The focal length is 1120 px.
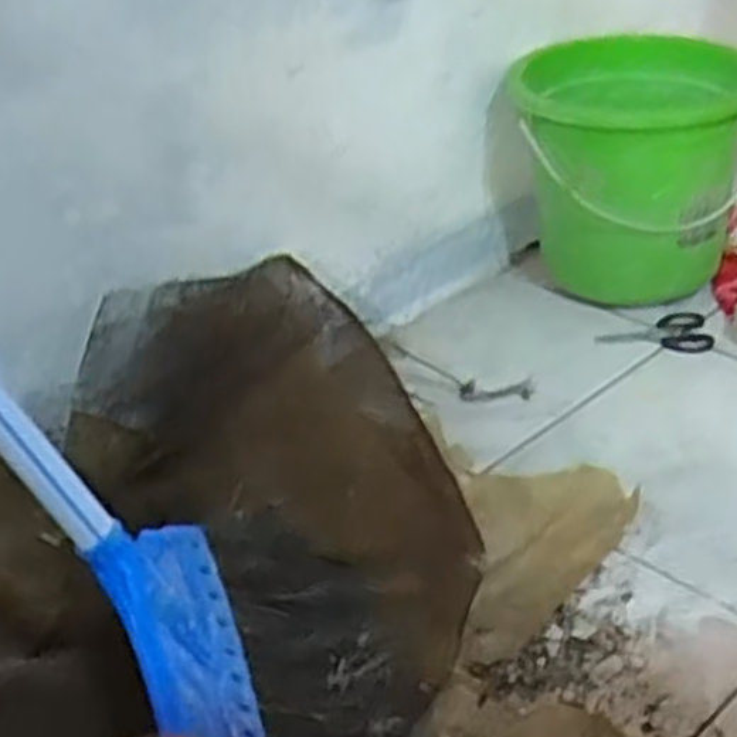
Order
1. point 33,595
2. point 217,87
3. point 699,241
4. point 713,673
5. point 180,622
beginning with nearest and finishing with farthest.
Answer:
point 180,622, point 713,673, point 33,595, point 217,87, point 699,241

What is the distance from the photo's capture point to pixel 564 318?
1236mm

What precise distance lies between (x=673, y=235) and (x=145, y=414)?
1.841ft

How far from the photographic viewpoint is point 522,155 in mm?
1298

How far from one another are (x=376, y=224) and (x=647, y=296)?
0.305 meters

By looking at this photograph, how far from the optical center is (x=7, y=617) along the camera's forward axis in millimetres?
859

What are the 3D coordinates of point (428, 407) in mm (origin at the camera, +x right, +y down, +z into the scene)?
(58, 37, 1060)

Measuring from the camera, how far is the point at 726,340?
3.729 ft

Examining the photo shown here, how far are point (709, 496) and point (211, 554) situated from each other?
1.480 feet

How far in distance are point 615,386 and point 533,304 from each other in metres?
0.218

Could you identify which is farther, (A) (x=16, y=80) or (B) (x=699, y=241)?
(B) (x=699, y=241)

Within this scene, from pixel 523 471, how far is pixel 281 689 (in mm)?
395

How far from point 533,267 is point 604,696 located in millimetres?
690

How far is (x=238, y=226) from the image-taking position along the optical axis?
3.476 feet

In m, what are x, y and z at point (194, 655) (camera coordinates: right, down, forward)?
(-0.087, 0.146, 0.578)

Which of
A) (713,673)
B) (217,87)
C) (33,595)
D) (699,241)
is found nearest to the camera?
(713,673)

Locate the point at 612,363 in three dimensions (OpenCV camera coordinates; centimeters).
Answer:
(25.0, -0.5, 112.2)

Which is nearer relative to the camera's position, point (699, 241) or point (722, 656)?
point (722, 656)

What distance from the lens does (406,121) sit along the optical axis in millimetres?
1171

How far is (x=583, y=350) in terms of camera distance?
45.72 inches

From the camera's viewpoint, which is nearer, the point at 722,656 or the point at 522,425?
the point at 722,656

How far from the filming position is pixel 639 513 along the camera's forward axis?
89.7 centimetres

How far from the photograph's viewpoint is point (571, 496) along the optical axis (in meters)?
0.924
